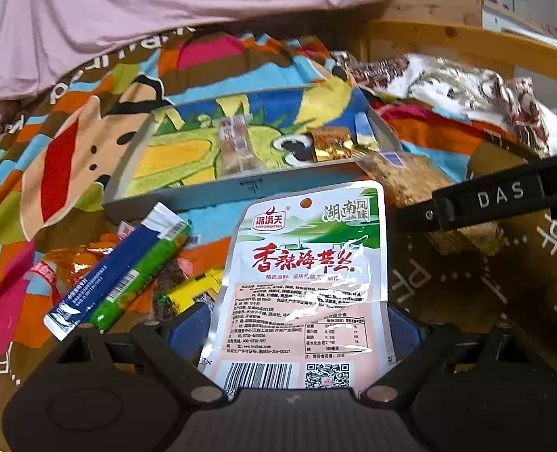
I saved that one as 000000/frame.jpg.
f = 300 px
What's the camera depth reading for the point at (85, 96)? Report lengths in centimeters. 46.5cm
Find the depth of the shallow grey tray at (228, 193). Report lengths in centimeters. 31.5cm
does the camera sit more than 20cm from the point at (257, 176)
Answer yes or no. yes
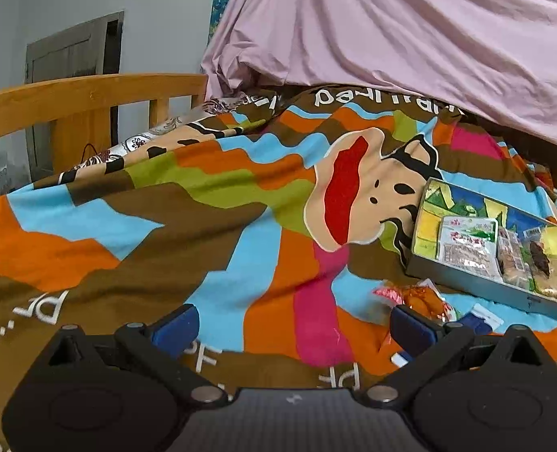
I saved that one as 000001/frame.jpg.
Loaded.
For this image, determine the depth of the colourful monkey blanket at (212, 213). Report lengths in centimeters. 28.2cm
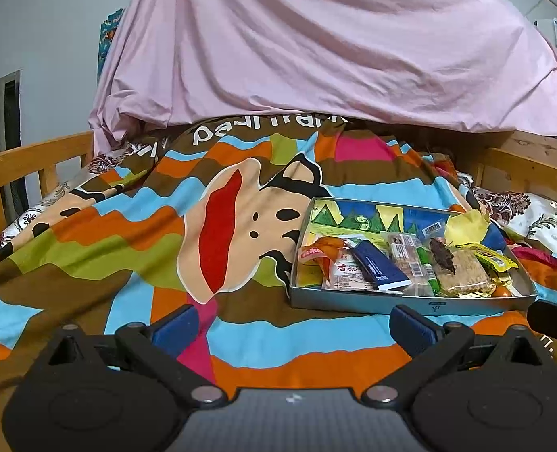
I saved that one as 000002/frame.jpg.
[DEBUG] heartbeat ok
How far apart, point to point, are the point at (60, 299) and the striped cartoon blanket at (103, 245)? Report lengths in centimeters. 10.0cm
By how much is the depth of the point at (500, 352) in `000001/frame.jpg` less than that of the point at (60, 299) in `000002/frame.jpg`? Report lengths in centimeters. 16.0cm
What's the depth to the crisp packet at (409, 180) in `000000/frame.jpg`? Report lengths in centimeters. 19.2cm
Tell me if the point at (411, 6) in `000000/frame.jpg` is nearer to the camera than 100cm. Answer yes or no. yes
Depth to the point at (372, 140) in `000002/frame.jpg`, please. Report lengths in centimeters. 67.9cm
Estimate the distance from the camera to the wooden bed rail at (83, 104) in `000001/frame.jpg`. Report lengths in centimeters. 34.8cm
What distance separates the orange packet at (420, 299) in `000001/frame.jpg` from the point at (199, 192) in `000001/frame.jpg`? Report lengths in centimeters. 25.3cm
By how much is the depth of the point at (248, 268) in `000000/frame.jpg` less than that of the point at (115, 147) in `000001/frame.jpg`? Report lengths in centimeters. 23.5cm
